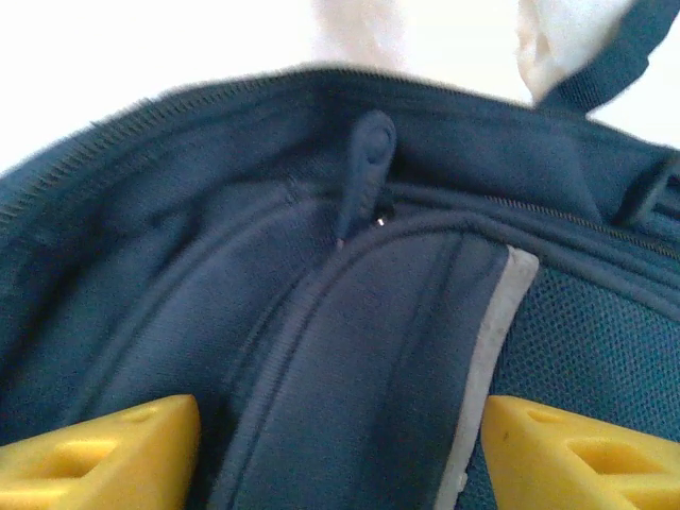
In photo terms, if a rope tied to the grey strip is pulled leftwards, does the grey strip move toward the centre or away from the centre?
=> toward the centre
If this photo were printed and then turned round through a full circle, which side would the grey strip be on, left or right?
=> right
